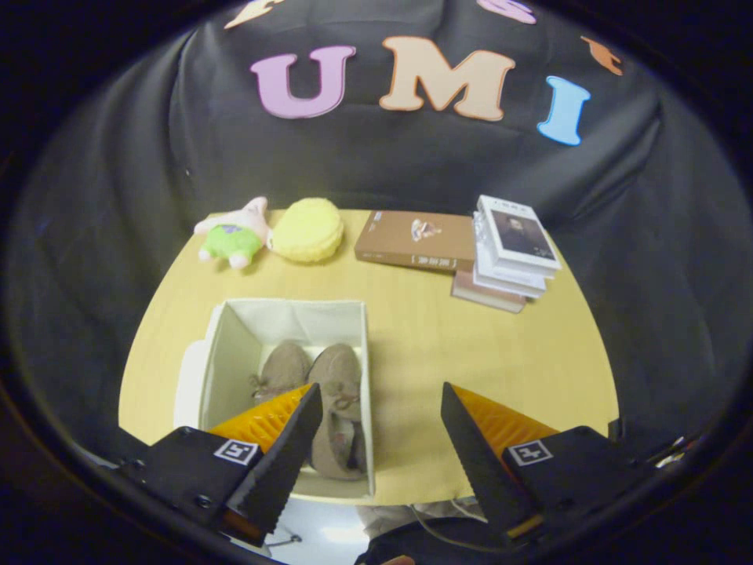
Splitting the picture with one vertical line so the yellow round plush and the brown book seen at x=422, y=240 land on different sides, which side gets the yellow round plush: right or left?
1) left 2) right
1)
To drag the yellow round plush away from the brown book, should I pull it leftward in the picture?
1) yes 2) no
1)
